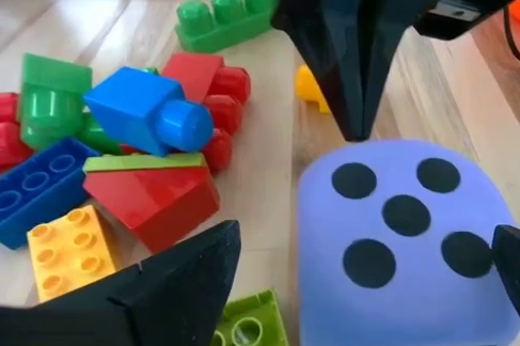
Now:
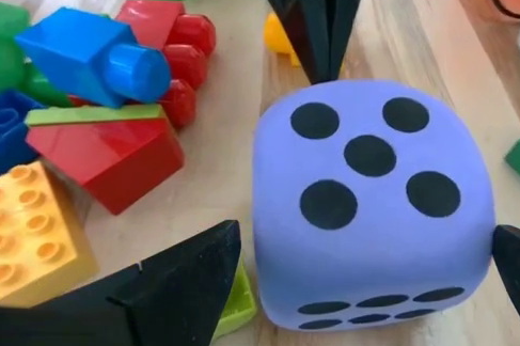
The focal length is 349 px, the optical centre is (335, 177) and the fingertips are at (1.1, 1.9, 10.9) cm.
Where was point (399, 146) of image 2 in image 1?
[433, 206]
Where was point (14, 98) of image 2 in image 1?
[72, 146]
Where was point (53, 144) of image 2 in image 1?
[107, 190]
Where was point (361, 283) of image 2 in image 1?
[401, 340]
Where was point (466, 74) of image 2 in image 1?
[487, 121]
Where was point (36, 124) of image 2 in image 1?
[92, 171]
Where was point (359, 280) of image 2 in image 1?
[400, 337]
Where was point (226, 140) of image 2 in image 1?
[259, 184]
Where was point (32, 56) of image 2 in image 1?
[92, 109]
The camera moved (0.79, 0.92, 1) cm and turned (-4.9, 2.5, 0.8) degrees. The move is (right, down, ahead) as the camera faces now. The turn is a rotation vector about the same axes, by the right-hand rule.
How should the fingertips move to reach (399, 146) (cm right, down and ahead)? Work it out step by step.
Same point in image 1: (433, 206)
Lens distortion: small
Corrected for the turn = (433, 206) rotated by (4.9, -2.5, -0.8) degrees = (417, 175)
Shift in y = 175 − 146 = 29 px
Pixels from centre = 175 − 177 = -2 px
Depth = (focal length × move down − pixels from centre × move ahead) ÷ shift = (349 × 0.92 − (-2) × 1) ÷ 29 = (321.08 − (-2)) ÷ 29 = 323.08 ÷ 29 = 11.1 cm
Right of the camera = (x − centre x) × depth ÷ focal length = (399 − 335) × 11.1 ÷ 349 = 2.0 cm
Down from the camera = (y − centre y) × depth ÷ focal length = (146 − 177) × 11.1 ÷ 349 = -1.0 cm
Offset = (right, down, depth) − fingertips = (2.0, -1.0, 11.1) − (1.1, 1.9, 10.9) = (0.9, -2.9, 0.2) cm
Between the fingers? no
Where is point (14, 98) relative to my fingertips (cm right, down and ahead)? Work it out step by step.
Same point in image 1: (72, 146)
Lens distortion: small
Corrected for the turn = (72, 146) rotated by (4.9, -2.5, -0.8) degrees = (43, 118)
Shift in x = 43 − 14 = 29 px
Pixels from centre = 43 − 335 = -292 px
Depth = (focal length × move right − pixels from centre × move ahead) ÷ shift = (349 × 0.79 − (-292) × 1) ÷ 29 = (275.71 − (-292)) ÷ 29 = 567.71 ÷ 29 = 19.6 cm
Right of the camera ≈ -18.3 cm
Down from the camera ≈ -4.5 cm
Offset = (right, down, depth) − fingertips = (-18.3, -4.5, 19.6) − (1.1, 1.9, 10.9) = (-19.4, -6.4, 8.7) cm
Between the fingers? no
